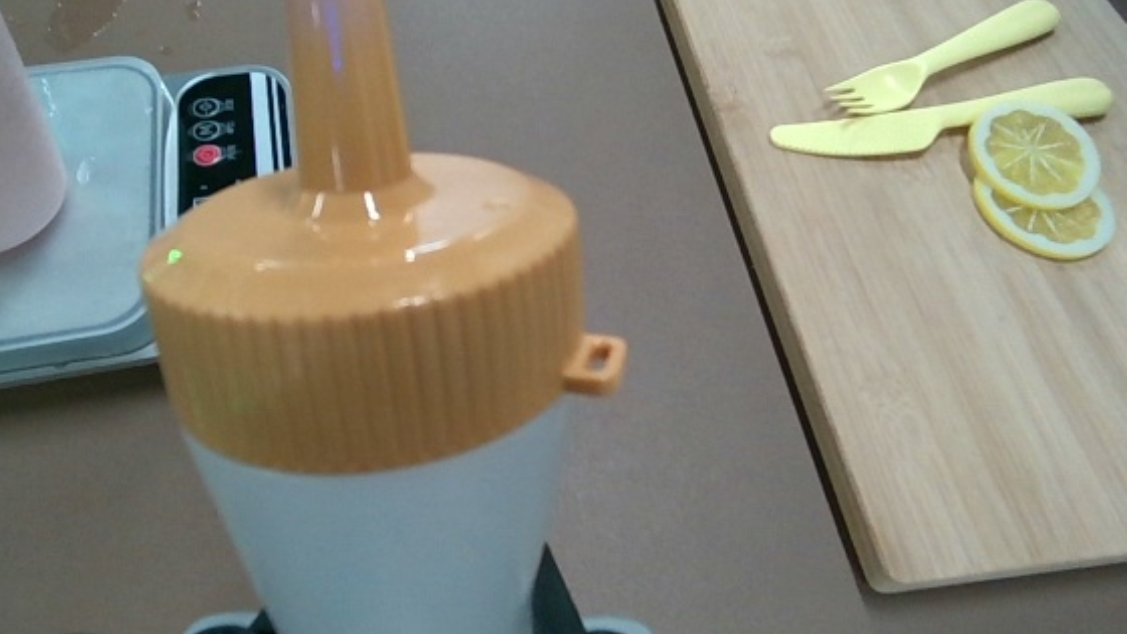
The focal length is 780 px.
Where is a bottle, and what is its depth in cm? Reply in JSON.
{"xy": [373, 343], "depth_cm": 7.4}
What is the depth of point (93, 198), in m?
0.30
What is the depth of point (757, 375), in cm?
31.6
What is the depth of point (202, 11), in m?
0.41
